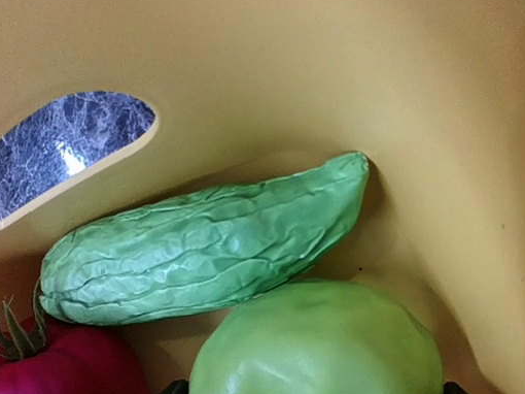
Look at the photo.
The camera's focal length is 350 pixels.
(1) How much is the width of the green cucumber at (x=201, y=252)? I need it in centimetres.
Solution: 3.6 centimetres
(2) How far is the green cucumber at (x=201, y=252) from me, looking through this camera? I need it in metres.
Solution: Its depth is about 0.095 metres.
